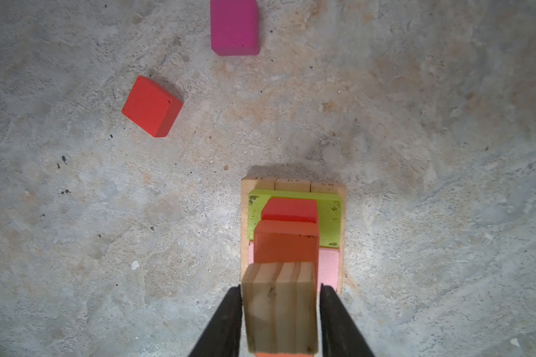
### To avoid the magenta cube at (234, 11), does the gripper go right or left?
Options: left | right
right

### Given that the lime-green brick at (329, 201) won't move, must the red cube at (151, 108) go left or right to reach it?
Options: left | right
right

### In the image, going from the magenta cube at (234, 11) to the lime-green brick at (329, 201), is the direction up or down?
Options: up | down
down

### From what you can see on screen, is the red cube at (151, 108) up or down from the lime-green brick at (329, 201)?
Options: down | up
up

